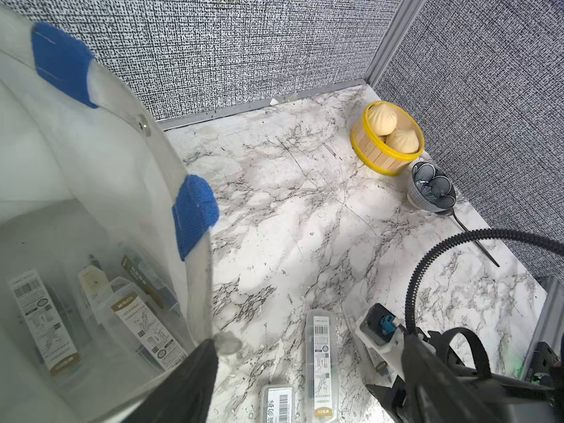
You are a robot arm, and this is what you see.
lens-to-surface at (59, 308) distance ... 11.0in
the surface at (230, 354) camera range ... 12.0in
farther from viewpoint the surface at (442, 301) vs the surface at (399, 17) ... the surface at (399, 17)
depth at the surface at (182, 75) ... 17.0in
